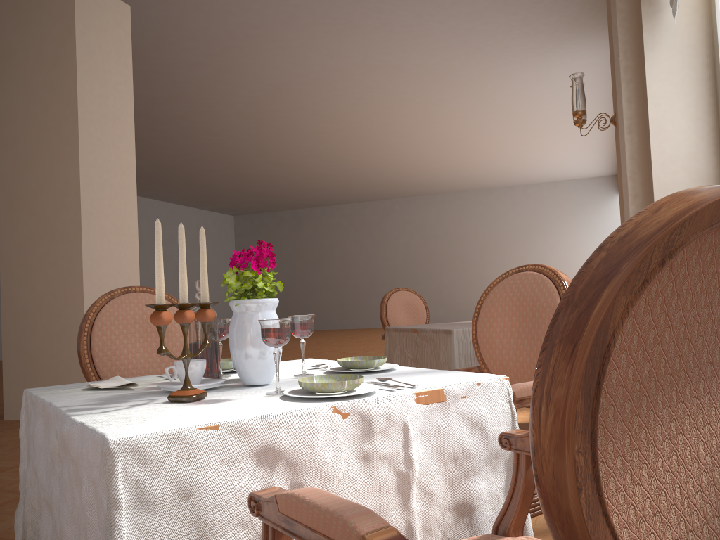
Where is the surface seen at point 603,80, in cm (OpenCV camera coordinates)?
(367, -297, 940)

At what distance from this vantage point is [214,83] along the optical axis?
28.7 feet

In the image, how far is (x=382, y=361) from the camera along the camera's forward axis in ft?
4.70

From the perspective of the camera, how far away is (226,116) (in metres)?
10.3

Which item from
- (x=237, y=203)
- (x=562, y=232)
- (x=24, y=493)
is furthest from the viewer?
(x=237, y=203)

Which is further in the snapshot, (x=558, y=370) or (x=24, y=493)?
(x=24, y=493)

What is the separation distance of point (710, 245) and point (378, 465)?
0.66 m

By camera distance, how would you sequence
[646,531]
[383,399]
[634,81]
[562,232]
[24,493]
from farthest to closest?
[562,232] > [634,81] > [24,493] > [383,399] > [646,531]

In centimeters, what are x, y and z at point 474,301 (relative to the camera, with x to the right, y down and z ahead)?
(339, 72, 1848)

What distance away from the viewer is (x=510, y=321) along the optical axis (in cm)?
189

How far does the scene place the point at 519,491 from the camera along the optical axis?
1054 millimetres

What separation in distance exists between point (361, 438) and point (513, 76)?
29.3ft

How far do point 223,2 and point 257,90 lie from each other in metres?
2.67

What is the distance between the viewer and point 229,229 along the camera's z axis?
21137 millimetres

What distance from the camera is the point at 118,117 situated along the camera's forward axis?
542cm

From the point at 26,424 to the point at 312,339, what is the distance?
13.7 meters

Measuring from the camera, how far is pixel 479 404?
3.92 feet

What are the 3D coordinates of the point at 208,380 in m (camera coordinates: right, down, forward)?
(-0.31, 0.21, 1.28)

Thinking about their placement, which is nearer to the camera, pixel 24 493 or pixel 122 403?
pixel 122 403

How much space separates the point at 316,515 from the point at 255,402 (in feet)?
1.35

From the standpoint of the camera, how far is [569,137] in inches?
503

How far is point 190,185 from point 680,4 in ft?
45.0

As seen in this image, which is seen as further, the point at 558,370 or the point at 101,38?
the point at 101,38
